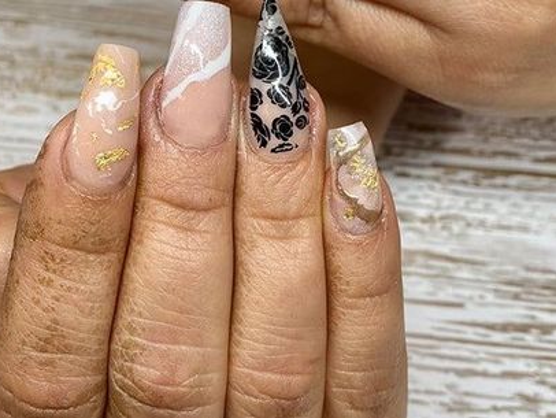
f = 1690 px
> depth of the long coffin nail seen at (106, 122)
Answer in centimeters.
It's about 28.3 cm away.
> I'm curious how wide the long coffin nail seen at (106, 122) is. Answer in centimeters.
Somewhere near 1.1 cm.
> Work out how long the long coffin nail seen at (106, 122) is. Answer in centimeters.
I'd say 2.5 cm.
